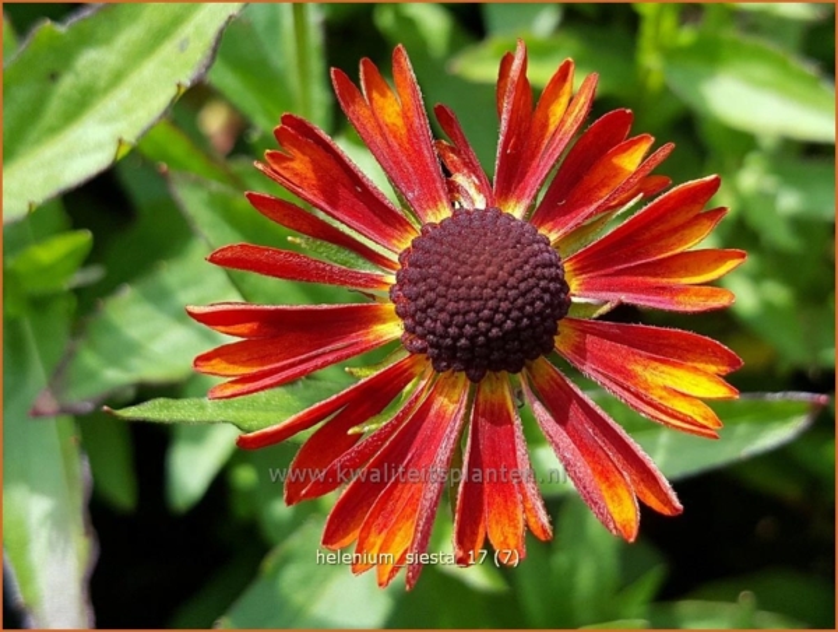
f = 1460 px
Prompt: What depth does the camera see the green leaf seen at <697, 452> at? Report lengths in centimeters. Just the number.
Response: 16.6

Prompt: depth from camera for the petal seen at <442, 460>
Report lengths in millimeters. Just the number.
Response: 137

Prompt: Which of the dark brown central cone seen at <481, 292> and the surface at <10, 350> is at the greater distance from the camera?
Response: surface at <10, 350>

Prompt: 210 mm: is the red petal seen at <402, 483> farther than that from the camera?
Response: No

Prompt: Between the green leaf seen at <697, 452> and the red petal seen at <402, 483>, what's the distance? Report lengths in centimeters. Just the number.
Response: 4.5

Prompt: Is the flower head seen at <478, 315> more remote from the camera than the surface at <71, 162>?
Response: No

